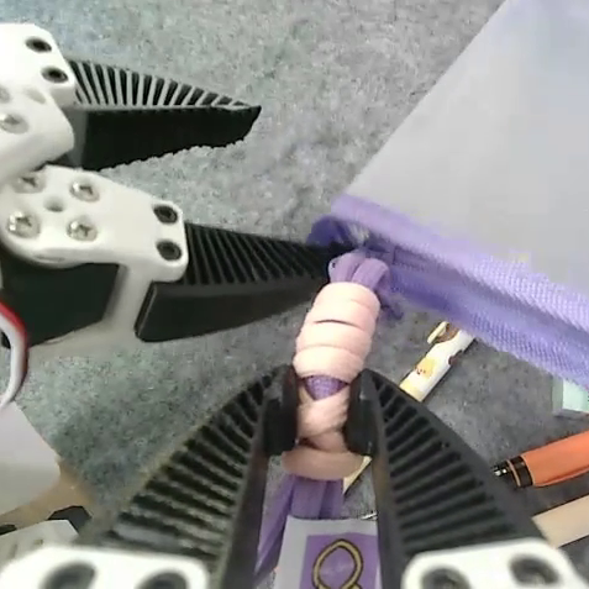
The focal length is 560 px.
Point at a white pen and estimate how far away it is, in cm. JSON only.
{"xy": [447, 338], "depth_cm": 22.7}
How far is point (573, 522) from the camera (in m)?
0.20
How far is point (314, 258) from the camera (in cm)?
15.8
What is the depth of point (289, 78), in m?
0.30
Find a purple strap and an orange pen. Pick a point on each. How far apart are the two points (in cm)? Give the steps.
Purple strap: at (303, 497), depth ≈ 12.6 cm
Orange pen: at (566, 458), depth ≈ 20.5 cm
Difference in the image plane ≈ 8.9 cm
Depth difference = 20.5 - 12.6 = 7.9 cm
Total distance = √(difference in the image plane² + depth difference²) = √(8.9² + 7.9²) = 11.9 cm
